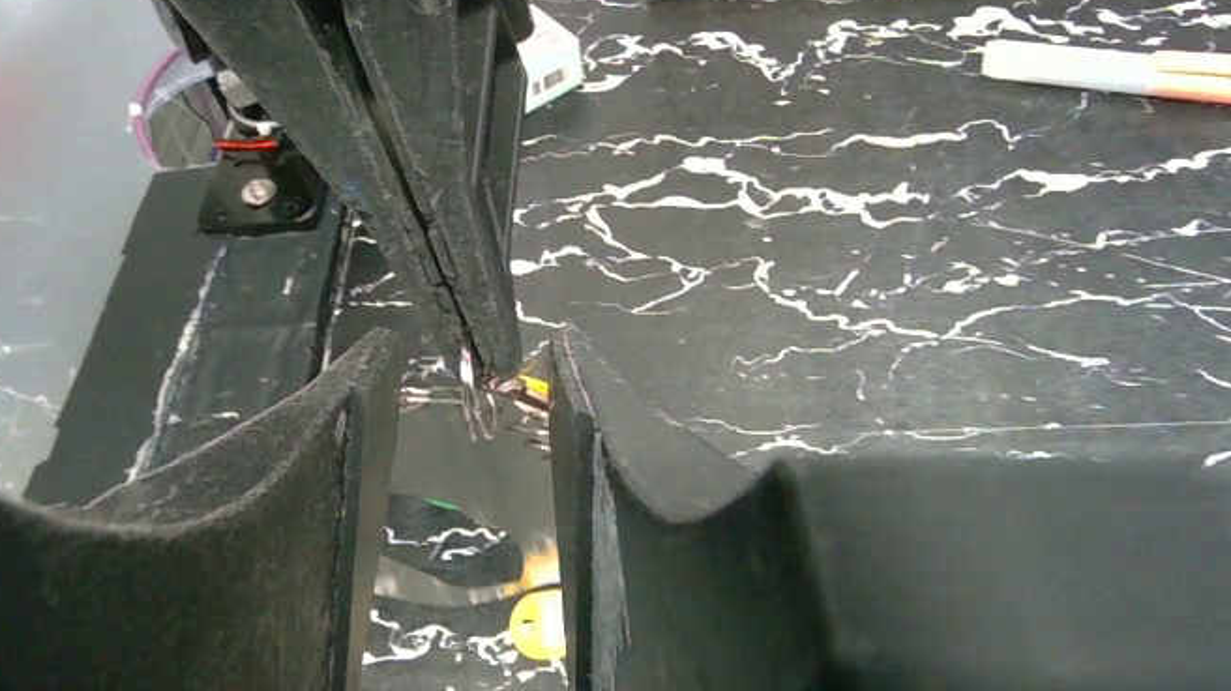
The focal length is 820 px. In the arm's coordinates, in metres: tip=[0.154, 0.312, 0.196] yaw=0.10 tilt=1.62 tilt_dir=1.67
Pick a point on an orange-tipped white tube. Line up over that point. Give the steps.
Orange-tipped white tube: at (1164, 73)
Where the gripper would land: (566, 652)
Offset right in the picture ≈ 0.309 m
Offset up in the picture ≈ 0.236 m
Picture right, in the arm's axes = (cos(yaw), sin(yaw)) = (cos(0.10), sin(0.10)) = (0.995, 0.100)
Picture up, in the arm's axes = (-sin(yaw), cos(yaw)) = (-0.100, 0.995)
Move = offset right × picture right + offset up × picture up = 0.309 × (0.995, 0.100) + 0.236 × (-0.100, 0.995) = (0.284, 0.266) m
Target = tip + move = (0.154, 0.312) + (0.284, 0.266) = (0.438, 0.578) m
Distance to move = √(0.284² + 0.266²) = 0.389 m
Lined up before moving (within 0.02 m)? 0.389 ≥ 0.02, so no
